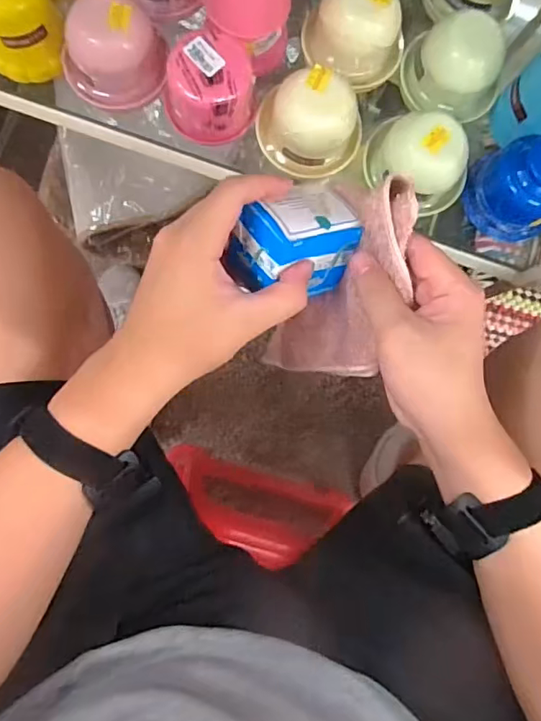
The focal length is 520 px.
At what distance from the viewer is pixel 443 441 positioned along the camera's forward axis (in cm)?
32.3

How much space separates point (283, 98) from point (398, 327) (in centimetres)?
23.3

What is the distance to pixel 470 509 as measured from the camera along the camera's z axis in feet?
1.085

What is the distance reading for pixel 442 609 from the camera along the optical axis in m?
0.442

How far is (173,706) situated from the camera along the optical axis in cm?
30.1

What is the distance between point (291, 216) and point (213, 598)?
29.9cm

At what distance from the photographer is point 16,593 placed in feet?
0.996

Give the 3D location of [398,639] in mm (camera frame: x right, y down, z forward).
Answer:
(103, 223, 439)

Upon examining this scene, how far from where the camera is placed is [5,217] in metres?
0.356

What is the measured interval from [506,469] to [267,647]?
0.638ft

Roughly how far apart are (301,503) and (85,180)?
54.1 centimetres

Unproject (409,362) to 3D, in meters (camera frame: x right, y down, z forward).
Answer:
(0.084, 0.001, 0.317)

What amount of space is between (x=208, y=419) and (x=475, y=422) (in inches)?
23.98

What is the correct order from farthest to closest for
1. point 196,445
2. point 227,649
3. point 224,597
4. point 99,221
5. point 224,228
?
point 196,445 > point 99,221 > point 224,597 > point 227,649 > point 224,228

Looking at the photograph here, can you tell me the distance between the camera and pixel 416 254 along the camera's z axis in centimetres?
32.5

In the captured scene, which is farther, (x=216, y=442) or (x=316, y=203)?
(x=216, y=442)

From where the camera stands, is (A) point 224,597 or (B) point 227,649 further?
(A) point 224,597

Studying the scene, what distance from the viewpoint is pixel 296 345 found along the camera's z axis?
17.54 inches

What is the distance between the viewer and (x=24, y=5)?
0.413m

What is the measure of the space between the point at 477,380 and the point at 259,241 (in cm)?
16.0

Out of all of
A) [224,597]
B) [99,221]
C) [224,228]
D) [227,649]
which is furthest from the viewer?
[99,221]

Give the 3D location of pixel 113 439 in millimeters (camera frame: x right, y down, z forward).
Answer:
(-93, 46, 316)

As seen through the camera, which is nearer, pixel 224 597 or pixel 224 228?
pixel 224 228
